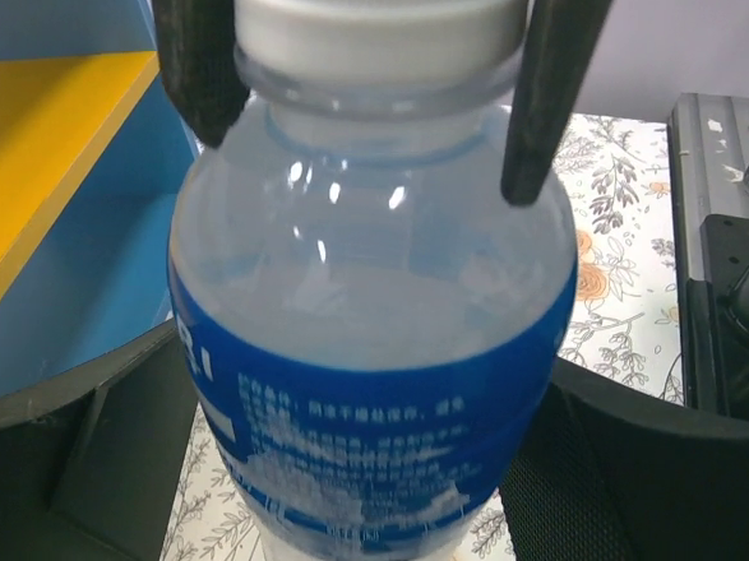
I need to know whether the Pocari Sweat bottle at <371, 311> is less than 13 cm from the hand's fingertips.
Yes.
